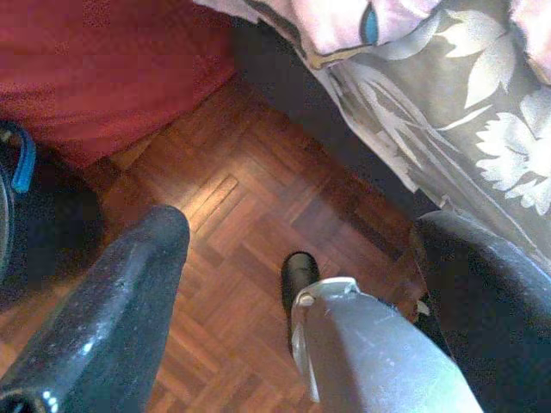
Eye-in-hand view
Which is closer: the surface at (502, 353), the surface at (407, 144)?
the surface at (502, 353)
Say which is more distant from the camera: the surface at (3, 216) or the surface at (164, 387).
the surface at (164, 387)
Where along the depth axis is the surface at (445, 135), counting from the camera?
32.6 centimeters
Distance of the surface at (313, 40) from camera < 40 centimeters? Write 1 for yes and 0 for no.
1
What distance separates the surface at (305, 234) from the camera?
63.9 centimeters
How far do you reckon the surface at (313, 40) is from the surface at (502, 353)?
23.2 centimeters
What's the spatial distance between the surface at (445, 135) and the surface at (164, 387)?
61.8 centimeters
